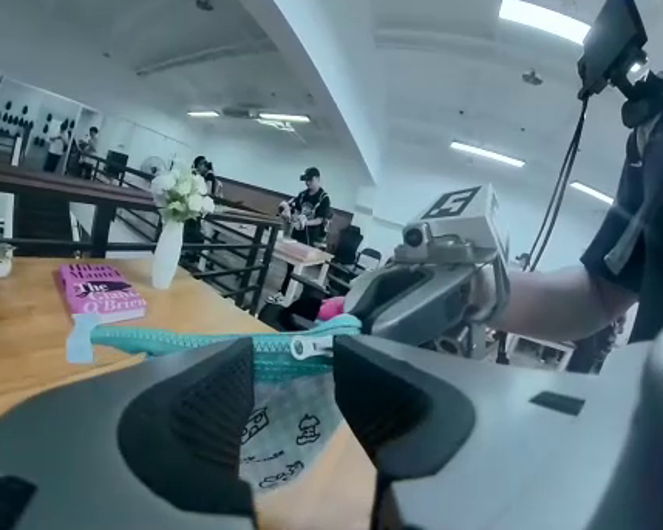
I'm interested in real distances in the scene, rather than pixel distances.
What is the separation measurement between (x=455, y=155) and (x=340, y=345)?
5.366m

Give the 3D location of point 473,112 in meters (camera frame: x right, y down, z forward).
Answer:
(2.313, -2.239, 2.957)

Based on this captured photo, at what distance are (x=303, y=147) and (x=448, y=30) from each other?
3.667 m

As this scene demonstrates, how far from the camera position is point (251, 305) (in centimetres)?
187.2

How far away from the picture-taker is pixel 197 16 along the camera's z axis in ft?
5.540

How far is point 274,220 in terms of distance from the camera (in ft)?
5.561

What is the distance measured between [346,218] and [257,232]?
3376 millimetres

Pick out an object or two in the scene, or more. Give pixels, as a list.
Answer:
- zipper pouch (288,427)

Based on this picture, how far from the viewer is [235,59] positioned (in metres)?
2.636

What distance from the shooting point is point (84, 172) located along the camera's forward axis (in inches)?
107.15

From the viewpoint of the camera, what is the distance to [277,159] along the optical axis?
4.873 metres

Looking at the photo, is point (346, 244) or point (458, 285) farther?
point (346, 244)

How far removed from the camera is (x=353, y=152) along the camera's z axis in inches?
119.10

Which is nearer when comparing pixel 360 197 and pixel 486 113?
pixel 486 113

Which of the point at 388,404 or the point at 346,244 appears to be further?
the point at 346,244

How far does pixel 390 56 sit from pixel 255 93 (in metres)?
2.826

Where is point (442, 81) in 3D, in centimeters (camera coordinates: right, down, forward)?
(163.9, -240.7, 251.7)

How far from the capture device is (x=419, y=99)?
3.078m
